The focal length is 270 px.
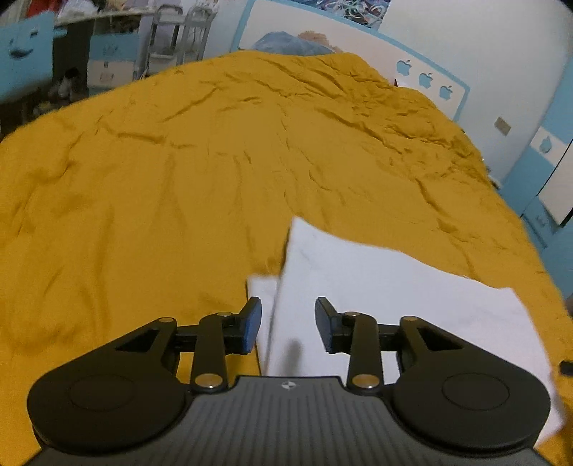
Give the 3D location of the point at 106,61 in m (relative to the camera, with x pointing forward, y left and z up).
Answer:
(1.125, 1.186, 1.154)

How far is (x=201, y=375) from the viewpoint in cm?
6.2

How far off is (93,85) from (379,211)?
1975 mm

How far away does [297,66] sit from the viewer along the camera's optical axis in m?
0.967

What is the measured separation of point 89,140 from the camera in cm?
30.8

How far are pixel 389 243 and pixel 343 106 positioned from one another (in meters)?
0.821

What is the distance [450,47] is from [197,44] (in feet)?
5.567

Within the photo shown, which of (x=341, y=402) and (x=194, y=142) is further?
(x=194, y=142)

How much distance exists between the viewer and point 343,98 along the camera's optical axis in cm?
103.3

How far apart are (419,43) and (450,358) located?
197.4 cm

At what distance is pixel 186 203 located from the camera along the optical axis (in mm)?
297

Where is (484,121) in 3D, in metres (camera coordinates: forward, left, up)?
(1.499, -1.504, 0.912)

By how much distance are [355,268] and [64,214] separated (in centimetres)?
34.1

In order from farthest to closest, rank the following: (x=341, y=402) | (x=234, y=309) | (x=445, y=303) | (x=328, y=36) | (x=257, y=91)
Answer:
(x=328, y=36)
(x=257, y=91)
(x=445, y=303)
(x=234, y=309)
(x=341, y=402)

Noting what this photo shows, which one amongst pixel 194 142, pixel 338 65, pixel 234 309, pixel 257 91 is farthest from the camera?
pixel 338 65

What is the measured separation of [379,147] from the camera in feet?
2.424

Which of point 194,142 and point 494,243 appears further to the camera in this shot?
point 494,243

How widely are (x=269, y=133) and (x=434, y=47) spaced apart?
1649 mm

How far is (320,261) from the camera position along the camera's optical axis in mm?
292

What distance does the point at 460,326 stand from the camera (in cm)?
30.0

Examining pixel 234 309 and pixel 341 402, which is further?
pixel 234 309

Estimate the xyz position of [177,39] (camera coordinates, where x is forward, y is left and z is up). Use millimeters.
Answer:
(1229, 715, 1274)

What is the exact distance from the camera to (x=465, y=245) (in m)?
0.479
